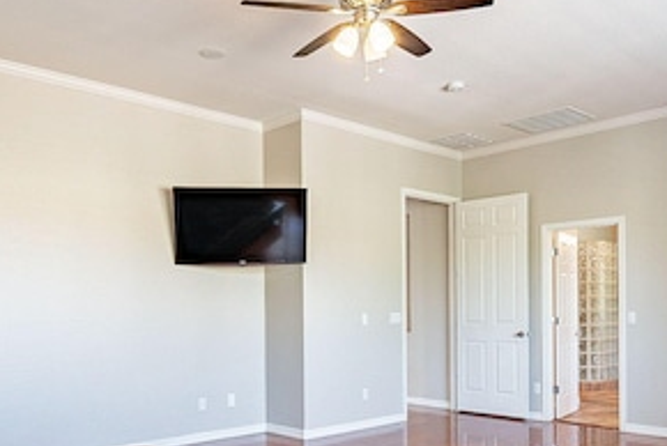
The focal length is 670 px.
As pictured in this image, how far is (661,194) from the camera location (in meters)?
6.18

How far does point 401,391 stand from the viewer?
273 inches

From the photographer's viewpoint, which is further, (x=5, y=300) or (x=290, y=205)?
(x=290, y=205)

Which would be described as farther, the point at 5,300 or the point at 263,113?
the point at 263,113

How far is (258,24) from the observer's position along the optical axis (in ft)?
14.7

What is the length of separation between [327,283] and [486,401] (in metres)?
2.41

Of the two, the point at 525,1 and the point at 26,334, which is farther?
the point at 26,334

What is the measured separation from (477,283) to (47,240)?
4486 mm

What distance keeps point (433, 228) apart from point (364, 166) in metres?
1.78

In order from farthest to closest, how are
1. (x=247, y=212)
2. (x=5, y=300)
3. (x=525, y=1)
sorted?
(x=247, y=212)
(x=5, y=300)
(x=525, y=1)

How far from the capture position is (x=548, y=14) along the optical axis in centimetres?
429

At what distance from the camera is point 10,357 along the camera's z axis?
495cm

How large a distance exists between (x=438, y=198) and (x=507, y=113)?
1.54m

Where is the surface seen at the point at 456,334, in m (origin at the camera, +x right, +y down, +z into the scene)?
(1.45, 1.32, 7.65)

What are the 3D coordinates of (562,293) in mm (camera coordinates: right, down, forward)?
(2640, 823, 7531)

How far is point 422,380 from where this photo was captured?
8077 mm

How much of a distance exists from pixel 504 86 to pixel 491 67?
468 mm

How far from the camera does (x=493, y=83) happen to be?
18.1 feet

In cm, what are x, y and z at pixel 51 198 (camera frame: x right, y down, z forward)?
(-215, -15, 532)

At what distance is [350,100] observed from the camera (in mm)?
6019

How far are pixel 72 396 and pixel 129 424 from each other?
548mm

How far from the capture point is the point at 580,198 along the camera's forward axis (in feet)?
22.1

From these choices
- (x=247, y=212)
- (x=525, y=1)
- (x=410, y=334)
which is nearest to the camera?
(x=525, y=1)
